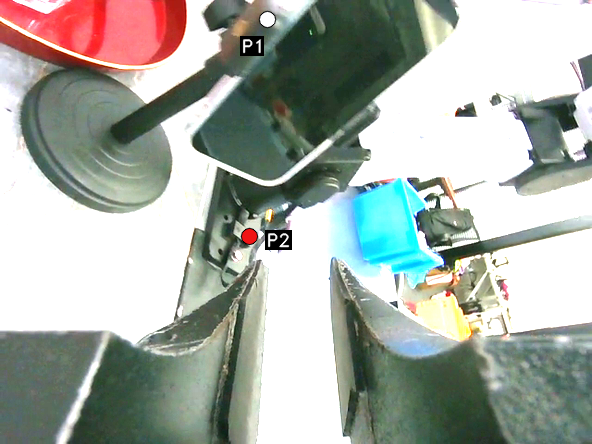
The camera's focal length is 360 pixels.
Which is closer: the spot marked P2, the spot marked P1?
spot marked P1
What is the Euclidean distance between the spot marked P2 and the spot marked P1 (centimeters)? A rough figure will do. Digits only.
26
